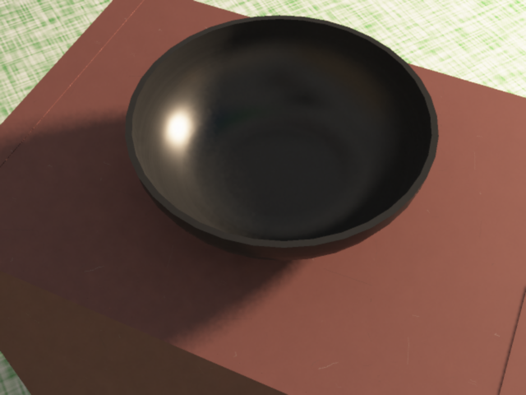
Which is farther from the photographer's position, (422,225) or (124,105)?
(124,105)

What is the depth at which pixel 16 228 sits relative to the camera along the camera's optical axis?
0.330m

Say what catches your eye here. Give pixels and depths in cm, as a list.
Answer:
- bowl [281,136]: 35.9 cm

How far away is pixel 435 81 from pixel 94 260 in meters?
0.205

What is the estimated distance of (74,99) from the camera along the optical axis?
1.246 feet

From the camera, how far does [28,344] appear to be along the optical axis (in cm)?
39.0

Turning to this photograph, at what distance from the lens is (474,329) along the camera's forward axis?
0.299 metres

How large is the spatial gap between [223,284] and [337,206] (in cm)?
6.5

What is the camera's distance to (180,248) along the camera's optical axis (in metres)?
0.324

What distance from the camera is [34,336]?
0.373m

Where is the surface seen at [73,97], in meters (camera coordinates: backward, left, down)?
(-0.381, 0.102, -0.054)

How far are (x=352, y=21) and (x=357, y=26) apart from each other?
0.043ft

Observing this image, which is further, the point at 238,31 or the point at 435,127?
the point at 238,31

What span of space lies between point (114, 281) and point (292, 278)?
0.079 m

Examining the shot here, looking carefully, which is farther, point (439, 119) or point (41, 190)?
point (439, 119)

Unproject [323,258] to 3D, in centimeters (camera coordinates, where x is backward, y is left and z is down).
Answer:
(-32.0, -2.7, 2.8)

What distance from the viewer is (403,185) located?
12.41 inches

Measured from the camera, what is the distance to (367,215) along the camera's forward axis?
0.318 metres
